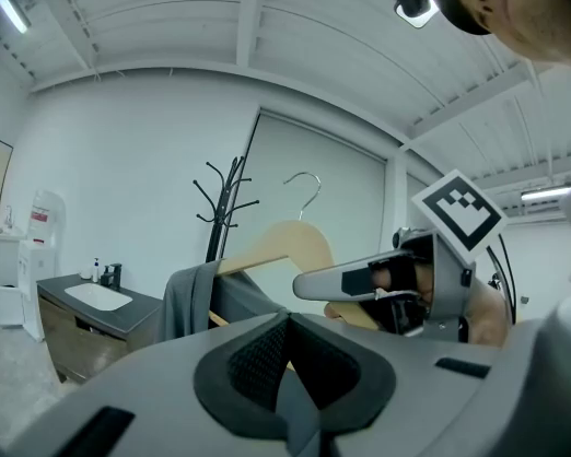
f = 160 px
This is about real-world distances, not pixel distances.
- How far is the spot at pixel (211, 235) away from the spot at pixel (279, 258)?
- about 76.7 cm
- Camera distance of the spot at pixel (325, 160)?
- about 159.3 cm
- Would you say the spot at pixel (268, 290) sits under 90 cm away from the camera? (yes/no)
- no
- From where this photo was taken, how far away is the spot at pixel (193, 117)?
- about 114.6 cm
- Depth order question: does the spot at pixel (211, 224) come after the spot at pixel (211, 235) going away from the camera? (yes/no)
- yes
